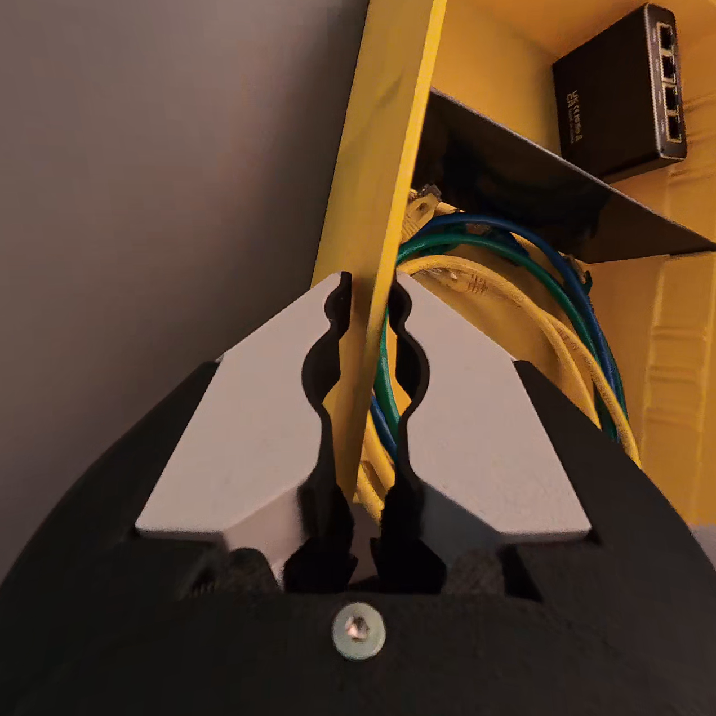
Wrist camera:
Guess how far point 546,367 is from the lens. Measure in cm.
roughly 28.0 centimetres
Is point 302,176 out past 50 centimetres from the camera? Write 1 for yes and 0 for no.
0
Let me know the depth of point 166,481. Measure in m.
roughly 0.074 metres
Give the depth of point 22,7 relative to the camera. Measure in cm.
roughly 16.5 centimetres
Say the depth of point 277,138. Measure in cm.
roughly 20.9 centimetres
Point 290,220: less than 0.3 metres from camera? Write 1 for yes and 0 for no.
1
